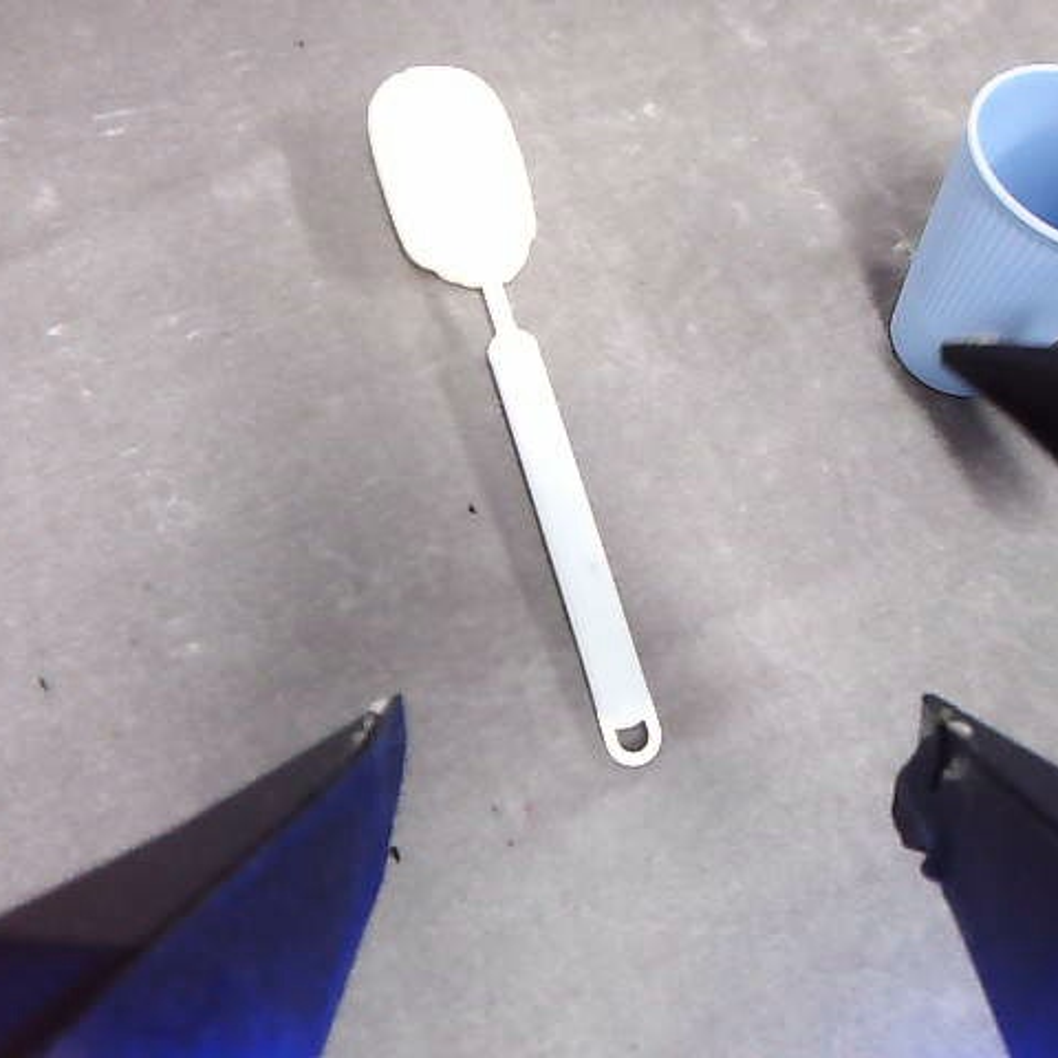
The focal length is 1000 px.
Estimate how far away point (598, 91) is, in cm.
46.8
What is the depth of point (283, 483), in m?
0.362
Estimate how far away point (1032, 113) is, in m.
0.369
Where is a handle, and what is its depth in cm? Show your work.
Position in the image: (538, 397)
Edges: (549, 553), (599, 537)
Size in the image = √((599 - 549)² + (553 - 537)²) = 52 px
Physical size ≈ 1.9 cm
Depth = focal length · physical size / size in the image = 1000 · 1.9 / 52 = 36.5 cm
